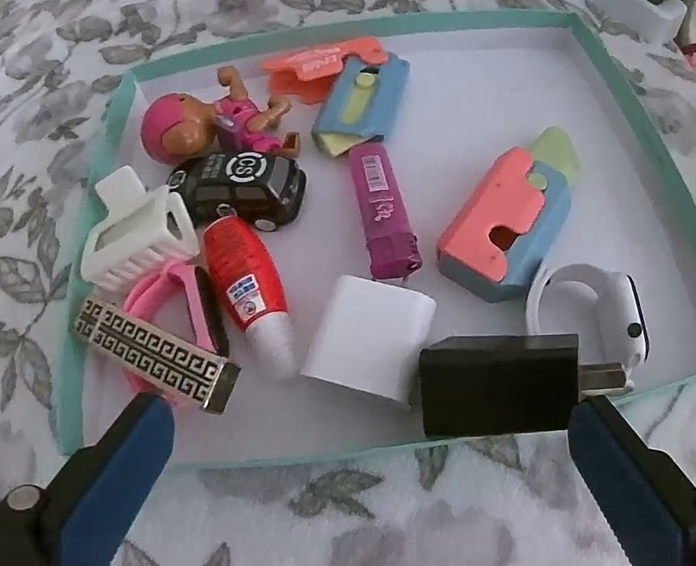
Q1. Next, the distance between the red tube near [247, 285] and the doll near [204, 122]. [metres] Digits only.
A1. 0.094

Q2. Tell me how far into the scene the doll near [204, 122] sits, measured from the camera. [metres] Digits only.
A2. 0.226

Q3. The magenta lighter near [382, 207] closer than 0.28m to the lens? Answer yes or no.
A3. yes

Q4. Which of these two is further from the camera: the teal-rimmed white tray near [630, 189], the black plug adapter near [499, 383]?
A4. teal-rimmed white tray

